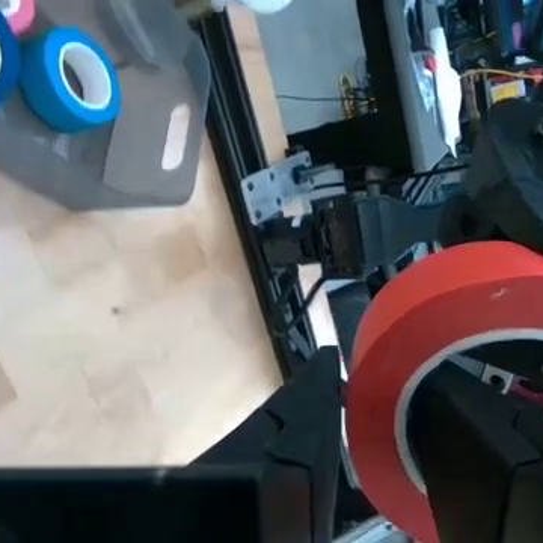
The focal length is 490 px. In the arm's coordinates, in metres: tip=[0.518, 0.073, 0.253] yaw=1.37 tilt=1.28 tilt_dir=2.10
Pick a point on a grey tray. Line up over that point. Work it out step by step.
Grey tray: pixel (138, 144)
Where the gripper would land: (368, 361)
Gap right in the picture ≈ 0.125 m (measured parallel to the ground, though from here the point appears left of the landing spot)
Gap up in the picture ≈ 0.195 m
Picture right, in the arm's axes = (cos(yaw), sin(yaw)) = (cos(1.37), sin(1.37)) = (0.199, 0.980)
Picture up, in the arm's axes = (-sin(yaw), cos(yaw)) = (-0.980, 0.199)
Move = gap right × picture right + gap up × picture up = 0.125 × (0.199, 0.980) + 0.195 × (-0.980, 0.199) = (-0.166, 0.161) m
New position = tip + move = (0.518, 0.073) + (-0.166, 0.161) = (0.352, 0.234) m
Length of the move = √((-0.166)² + 0.161²) = 0.231 m
Lined up to begin with (within 0.02 m)? 0.231 ≥ 0.02, so no
